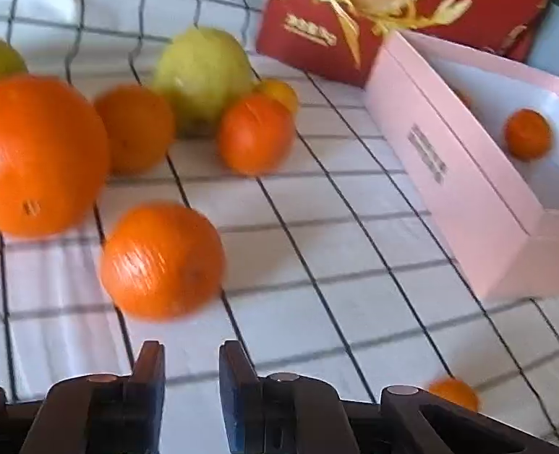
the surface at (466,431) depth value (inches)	3.3
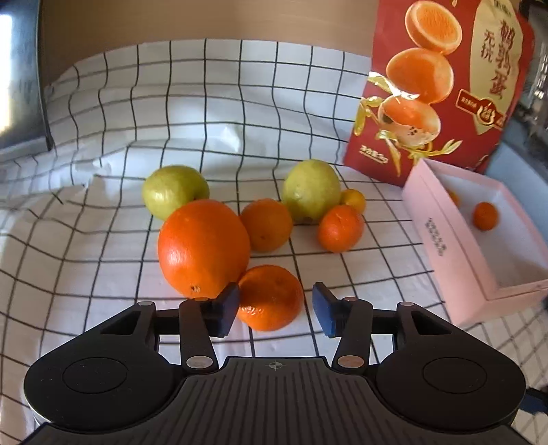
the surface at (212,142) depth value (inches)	11.3
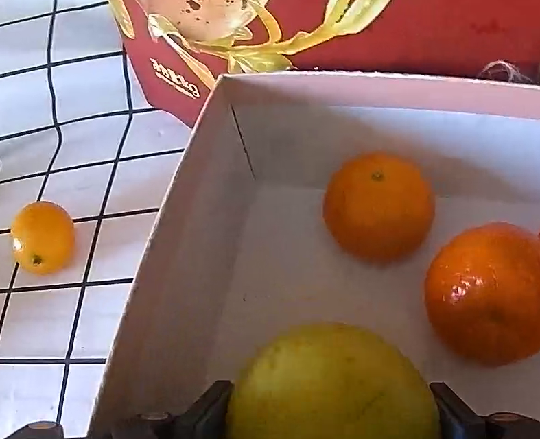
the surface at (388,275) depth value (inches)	7.9
